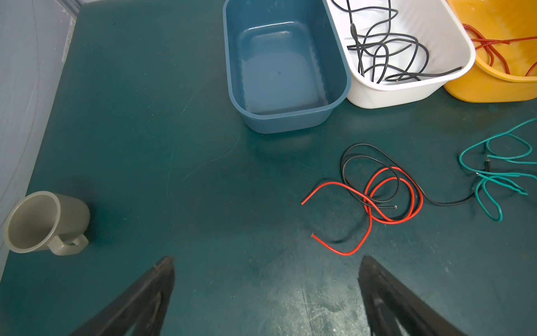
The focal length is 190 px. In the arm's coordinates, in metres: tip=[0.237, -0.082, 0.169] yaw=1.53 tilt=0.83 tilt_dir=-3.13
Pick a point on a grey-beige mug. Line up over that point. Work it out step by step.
Grey-beige mug: pixel (47, 222)
Going straight down, the gripper lands at: (270, 250)
Offset right in the image ≈ -0.307 m
Offset up in the image ≈ 0.036 m
Image right, in the arm's axes = (cos(yaw), sin(yaw)) = (cos(1.53), sin(1.53)) = (0.041, 0.999)
Image up, in the arm's axes = (-sin(yaw), cos(yaw)) = (-0.999, 0.041)
Move = offset right · image right + offset up · image up = -0.307 · (0.041, 0.999) + 0.036 · (-0.999, 0.041) = (-0.049, -0.305) m
Target = tip + move = (0.237, -0.082) + (-0.049, -0.305) = (0.188, -0.387) m
Distance to move = √((-0.049)² + (-0.305)²) = 0.309 m
Lined up before moving (within 0.02 m)? 0.309 ≥ 0.02, so no
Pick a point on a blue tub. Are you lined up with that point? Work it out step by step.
Blue tub: pixel (286, 62)
Going straight down, the gripper lands at: (270, 250)
Offset right in the image ≈ 0.034 m
Offset up in the image ≈ 0.293 m
Image right, in the arm's axes = (cos(yaw), sin(yaw)) = (cos(1.53), sin(1.53)) = (0.041, 0.999)
Image up, in the arm's axes = (-sin(yaw), cos(yaw)) = (-0.999, 0.041)
Move = offset right · image right + offset up · image up = 0.034 · (0.041, 0.999) + 0.293 · (-0.999, 0.041) = (-0.291, 0.046) m
Target = tip + move = (0.237, -0.082) + (-0.291, 0.046) = (-0.054, -0.036) m
Distance to move = √((-0.291)² + 0.046²) = 0.295 m
Lined up (within 0.02 m)? 0.295 ≥ 0.02, so no
